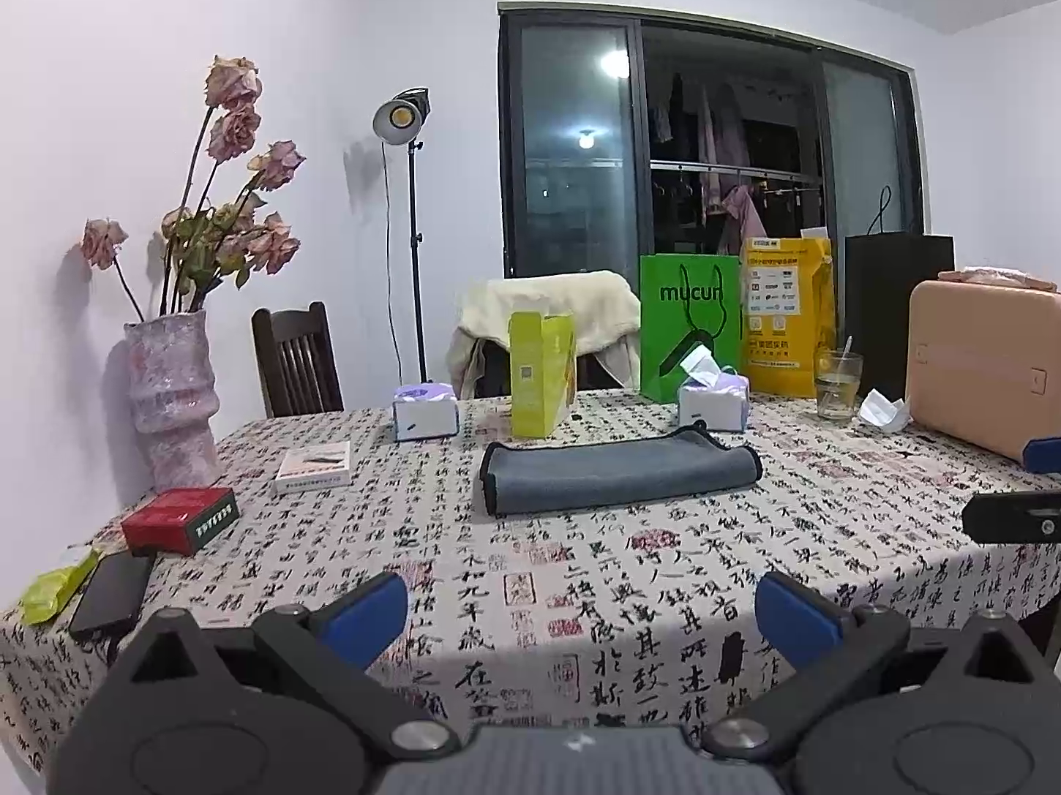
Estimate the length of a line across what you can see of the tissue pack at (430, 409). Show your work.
Real size ≈ 9.8 cm
Endpoints: (393, 414), (457, 407)
Apparent size = √((457 - 393)² + (414 - 407)²) = 64 px
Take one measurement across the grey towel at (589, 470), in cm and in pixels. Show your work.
Real size ≈ 29.4 cm
Endpoints: (481, 481), (756, 454)
Apparent size = √((756 - 481)² + (481 - 454)²) = 276 px
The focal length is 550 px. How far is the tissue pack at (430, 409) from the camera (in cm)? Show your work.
Distance = focal length × real size / apparent size = 550 × 9.8 / 64 = 84.2 cm
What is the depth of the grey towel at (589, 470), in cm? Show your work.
Distance = focal length × real size / apparent size = 550 × 29.4 / 276 = 58.6 cm
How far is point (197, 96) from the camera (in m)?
0.656
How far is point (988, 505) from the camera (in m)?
0.157
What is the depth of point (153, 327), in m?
0.522
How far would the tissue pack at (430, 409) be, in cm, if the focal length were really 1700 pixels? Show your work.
Distance = focal length × real size / apparent size = 1700 × 9.8 / 64 = 260.3 cm
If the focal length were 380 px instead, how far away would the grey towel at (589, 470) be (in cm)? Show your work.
Distance = focal length × real size / apparent size = 380 × 29.4 / 276 = 40.5 cm
